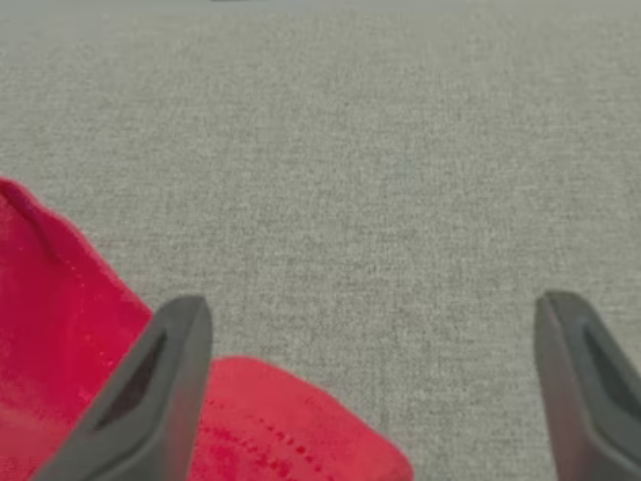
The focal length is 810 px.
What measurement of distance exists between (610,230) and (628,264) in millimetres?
13

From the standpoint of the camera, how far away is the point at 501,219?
209 millimetres

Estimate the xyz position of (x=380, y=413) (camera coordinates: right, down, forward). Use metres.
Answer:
(0.013, 0.036, 0.167)

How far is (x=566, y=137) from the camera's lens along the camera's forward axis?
23.6 centimetres

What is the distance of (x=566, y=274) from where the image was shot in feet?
0.63

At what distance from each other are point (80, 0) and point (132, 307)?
572 millimetres

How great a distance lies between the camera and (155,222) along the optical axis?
0.22 m

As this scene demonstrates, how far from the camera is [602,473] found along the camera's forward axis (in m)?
0.08

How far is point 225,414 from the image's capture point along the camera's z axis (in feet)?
0.47

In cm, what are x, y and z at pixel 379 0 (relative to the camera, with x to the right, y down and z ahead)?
(2.4, -9.7, 32.6)

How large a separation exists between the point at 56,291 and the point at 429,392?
0.08 m

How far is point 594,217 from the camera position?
0.21 m

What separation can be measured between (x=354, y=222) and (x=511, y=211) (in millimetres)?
42

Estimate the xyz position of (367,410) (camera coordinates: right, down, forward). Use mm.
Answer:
(10, 36, 168)

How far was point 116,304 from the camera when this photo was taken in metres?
0.16

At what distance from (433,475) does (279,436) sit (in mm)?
37

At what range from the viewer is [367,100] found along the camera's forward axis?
263 millimetres
